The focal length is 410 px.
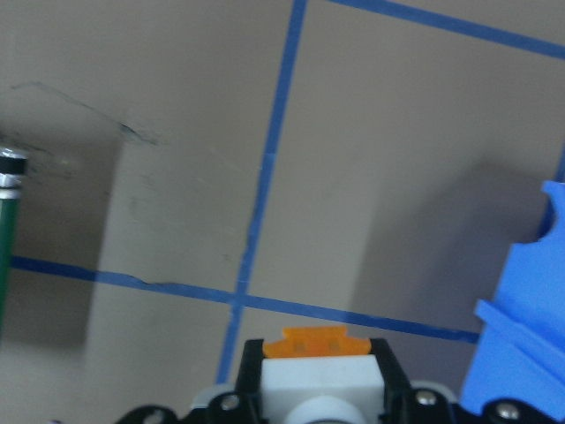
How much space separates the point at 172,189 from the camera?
310mm

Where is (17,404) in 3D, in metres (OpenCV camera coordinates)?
(-0.218, 0.156, 0.329)

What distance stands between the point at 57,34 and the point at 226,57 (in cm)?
11.9

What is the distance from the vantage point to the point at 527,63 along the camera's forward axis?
0.312 m

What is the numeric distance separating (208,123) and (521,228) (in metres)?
0.265

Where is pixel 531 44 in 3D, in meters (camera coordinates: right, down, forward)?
(0.187, -0.128, 0.310)

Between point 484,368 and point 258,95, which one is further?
point 484,368

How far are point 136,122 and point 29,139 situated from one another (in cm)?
7.8

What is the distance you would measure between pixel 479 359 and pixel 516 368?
0.047 meters

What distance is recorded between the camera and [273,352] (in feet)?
0.455

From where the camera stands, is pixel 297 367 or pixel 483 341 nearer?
pixel 297 367

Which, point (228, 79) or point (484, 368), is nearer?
point (228, 79)

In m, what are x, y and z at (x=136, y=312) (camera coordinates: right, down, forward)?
(-0.119, 0.080, 0.323)

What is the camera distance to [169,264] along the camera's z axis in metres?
0.319

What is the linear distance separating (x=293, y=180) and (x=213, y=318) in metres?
0.128

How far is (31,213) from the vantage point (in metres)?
0.305

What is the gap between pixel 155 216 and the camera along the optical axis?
0.312 meters

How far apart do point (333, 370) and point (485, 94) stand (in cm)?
27.2

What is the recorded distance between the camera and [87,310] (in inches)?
12.61

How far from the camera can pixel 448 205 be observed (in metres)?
0.327

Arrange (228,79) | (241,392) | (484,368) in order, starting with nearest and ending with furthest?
(241,392), (228,79), (484,368)

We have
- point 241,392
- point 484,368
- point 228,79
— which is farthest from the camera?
point 484,368

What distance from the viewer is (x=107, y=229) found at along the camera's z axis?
0.311 meters
